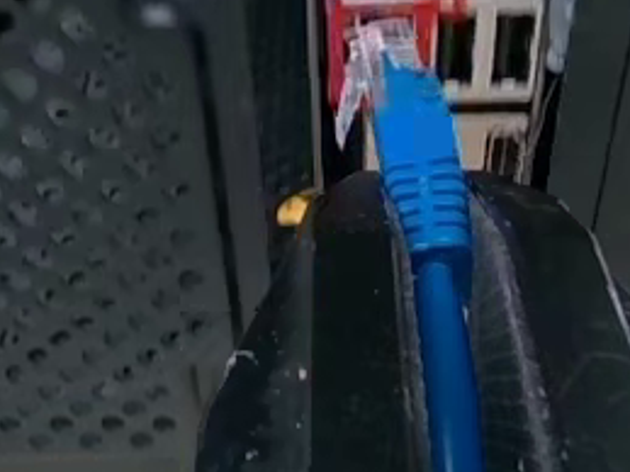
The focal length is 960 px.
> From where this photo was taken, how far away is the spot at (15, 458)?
Roughly 21.0 centimeters from the viewpoint.
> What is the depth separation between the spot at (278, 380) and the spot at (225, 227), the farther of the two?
9.8 centimeters.
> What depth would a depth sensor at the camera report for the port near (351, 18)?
That's 13.8 centimeters.
